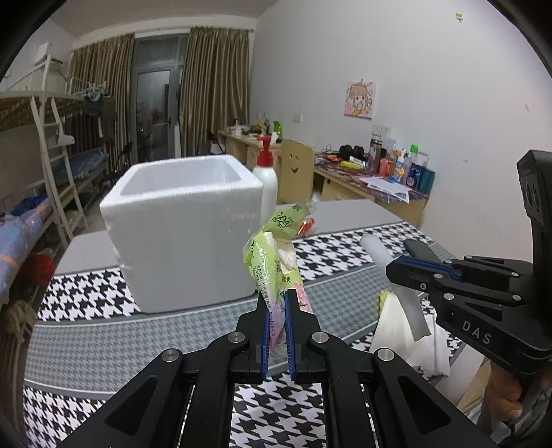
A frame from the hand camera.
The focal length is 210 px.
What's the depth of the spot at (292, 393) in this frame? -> 6.6 inches or so.
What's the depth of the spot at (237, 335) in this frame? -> 3.0 inches or so.
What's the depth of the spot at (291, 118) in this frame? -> 90.5 inches or so.
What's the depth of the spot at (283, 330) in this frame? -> 4.3 inches or so.
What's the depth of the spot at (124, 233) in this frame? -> 6.9 inches or so.
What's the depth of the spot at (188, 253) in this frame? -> 8.5 inches or so.
